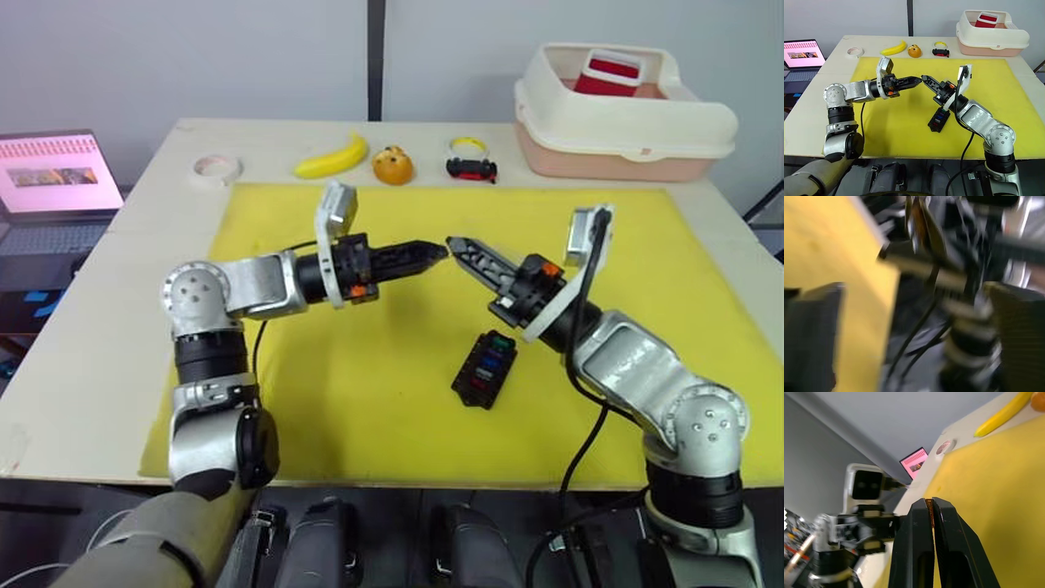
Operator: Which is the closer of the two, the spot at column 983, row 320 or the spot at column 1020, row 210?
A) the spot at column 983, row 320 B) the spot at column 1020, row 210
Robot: B
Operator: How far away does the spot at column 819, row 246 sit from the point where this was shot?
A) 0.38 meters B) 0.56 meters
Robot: A
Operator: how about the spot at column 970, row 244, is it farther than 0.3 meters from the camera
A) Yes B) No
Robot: B
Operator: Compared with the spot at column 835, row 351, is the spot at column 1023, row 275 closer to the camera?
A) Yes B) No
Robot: B
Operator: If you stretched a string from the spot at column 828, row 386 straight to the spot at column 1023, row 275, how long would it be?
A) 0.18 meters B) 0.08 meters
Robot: A
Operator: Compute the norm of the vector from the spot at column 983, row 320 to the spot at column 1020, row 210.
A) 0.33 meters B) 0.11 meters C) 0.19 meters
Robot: B
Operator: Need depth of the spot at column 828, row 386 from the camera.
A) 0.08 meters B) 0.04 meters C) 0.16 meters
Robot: A
